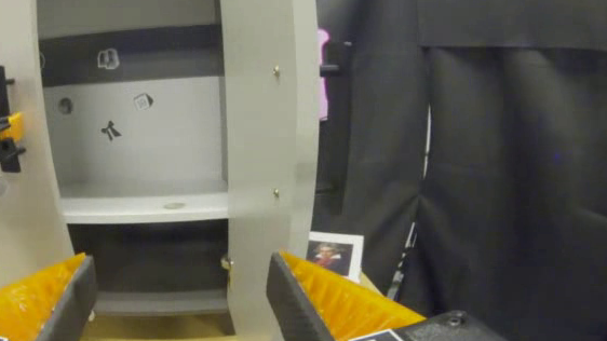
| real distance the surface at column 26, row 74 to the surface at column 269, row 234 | 14 in |
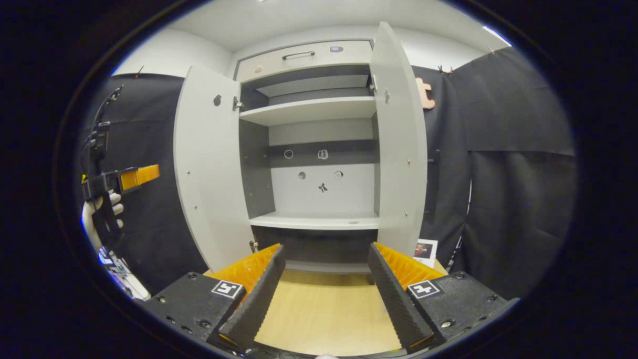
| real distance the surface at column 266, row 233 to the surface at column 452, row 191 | 46 in |
